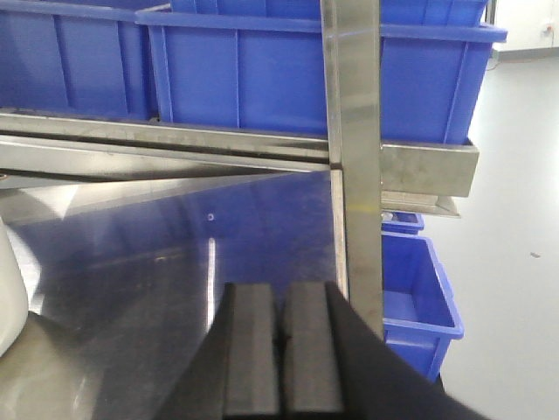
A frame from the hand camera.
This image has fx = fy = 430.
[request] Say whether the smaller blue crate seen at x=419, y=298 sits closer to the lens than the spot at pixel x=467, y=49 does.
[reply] no
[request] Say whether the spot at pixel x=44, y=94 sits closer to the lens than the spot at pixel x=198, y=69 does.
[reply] no
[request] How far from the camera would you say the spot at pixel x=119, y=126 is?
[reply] 58.2 centimeters
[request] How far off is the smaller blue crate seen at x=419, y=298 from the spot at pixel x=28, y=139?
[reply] 100.0 centimeters
